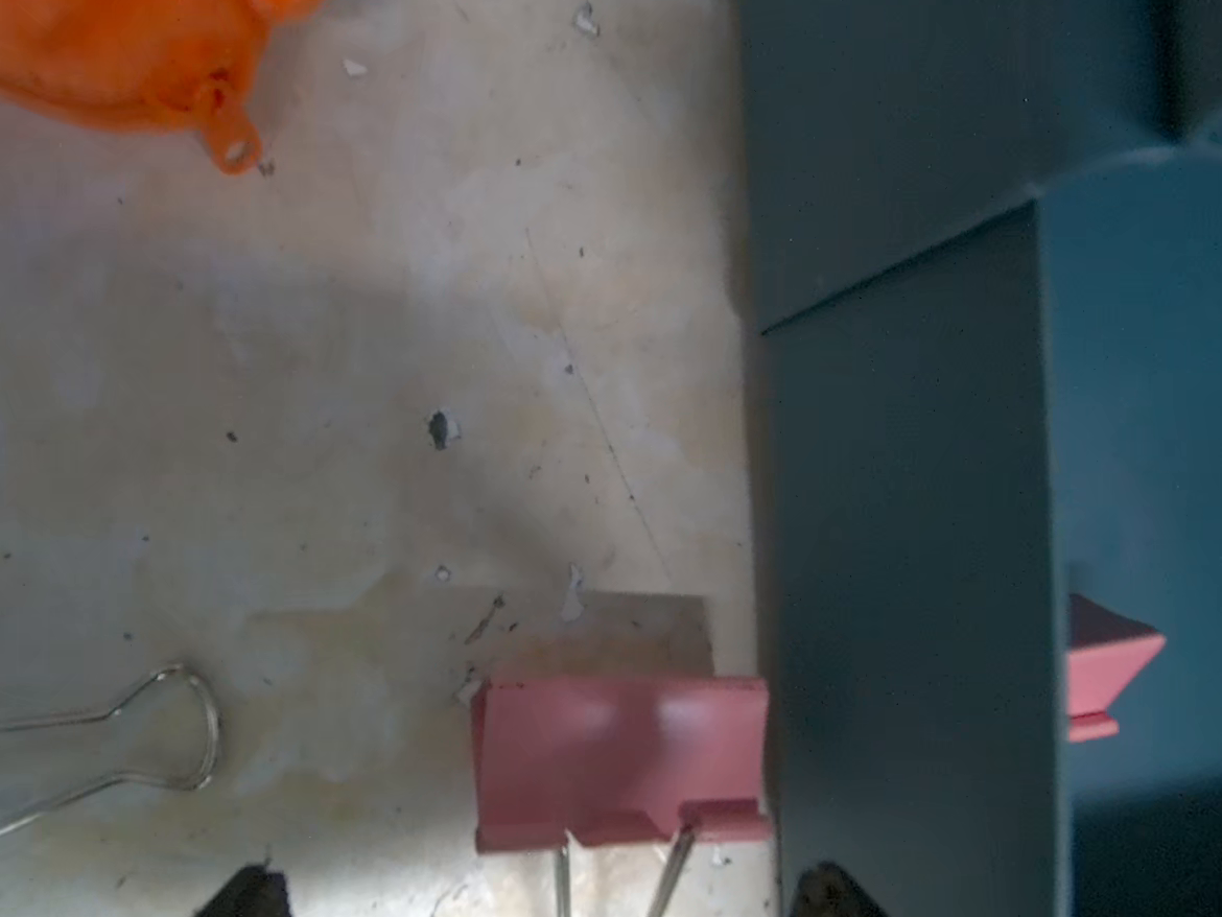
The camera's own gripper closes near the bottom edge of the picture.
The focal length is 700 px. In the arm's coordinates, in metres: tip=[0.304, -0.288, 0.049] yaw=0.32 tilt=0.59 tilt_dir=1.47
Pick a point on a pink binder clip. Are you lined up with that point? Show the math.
Pink binder clip: pixel (619, 761)
Going straight down, the gripper lands at: (526, 842)
Gap right in the image ≈ 0.015 m
Gap up in the image ≈ 0.012 m
Image right, in the arm's axes = (cos(yaw), sin(yaw)) = (cos(0.32), sin(0.32)) = (0.949, 0.315)
Image up, in the arm's axes = (-sin(yaw), cos(yaw)) = (-0.315, 0.949)
Move = gap right · image right + gap up · image up = 0.015 · (0.949, 0.315) + 0.012 · (-0.315, 0.949) = (0.010, 0.016) m
Goal = tip + move = (0.304, -0.288) + (0.010, 0.016) = (0.314, -0.272) m
Length of the move = √(0.010² + 0.016²) = 0.019 m
Lined up (within 0.02 m)? 0.019 < 0.02, so yes
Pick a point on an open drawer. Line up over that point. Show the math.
Open drawer: pixel (907, 543)
Going straight down, the gripper lands at: (526, 842)
Gap right in the image ≈ 0.053 m
Gap up in the image ≈ 0.045 m
Image right, in the arm's axes = (cos(yaw), sin(yaw)) = (cos(0.32), sin(0.32)) = (0.949, 0.315)
Image up, in the arm's axes = (-sin(yaw), cos(yaw)) = (-0.315, 0.949)
Move = gap right · image right + gap up · image up = 0.053 · (0.949, 0.315) + 0.045 · (-0.315, 0.949) = (0.036, 0.059) m
Goal = tip + move = (0.304, -0.288) + (0.036, 0.059) = (0.340, -0.229) m
Length of the move = √(0.036² + 0.059²) = 0.069 m
Lined up already (within 0.02 m)? 0.069 ≥ 0.02, so no
